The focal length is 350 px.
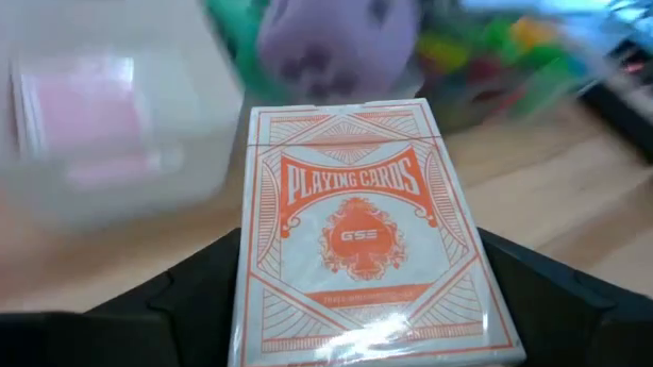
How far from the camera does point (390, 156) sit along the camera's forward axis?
0.337ft

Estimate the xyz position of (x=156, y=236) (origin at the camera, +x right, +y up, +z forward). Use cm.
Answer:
(-10.9, -3.4, 22.2)

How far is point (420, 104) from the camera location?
0.391 ft

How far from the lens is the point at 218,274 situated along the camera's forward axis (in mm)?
77

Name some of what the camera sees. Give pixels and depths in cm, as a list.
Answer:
- white-and-orange playing card box [362, 245]: 8.3 cm

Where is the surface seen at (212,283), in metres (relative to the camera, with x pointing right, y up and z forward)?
(-0.024, -0.021, 0.074)

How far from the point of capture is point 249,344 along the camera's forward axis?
2.71 inches

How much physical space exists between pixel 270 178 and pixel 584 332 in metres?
0.077

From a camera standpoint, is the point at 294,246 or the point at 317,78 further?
the point at 317,78

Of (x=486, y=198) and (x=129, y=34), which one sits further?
(x=486, y=198)

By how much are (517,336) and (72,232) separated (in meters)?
0.239

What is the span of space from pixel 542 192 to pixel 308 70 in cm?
28.0

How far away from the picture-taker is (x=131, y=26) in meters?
0.281

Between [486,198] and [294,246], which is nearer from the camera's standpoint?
[294,246]

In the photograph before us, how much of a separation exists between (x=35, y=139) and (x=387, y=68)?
178mm

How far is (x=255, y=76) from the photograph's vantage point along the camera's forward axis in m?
0.226

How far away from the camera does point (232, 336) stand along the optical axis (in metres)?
0.070

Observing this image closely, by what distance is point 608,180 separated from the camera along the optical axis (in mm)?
390
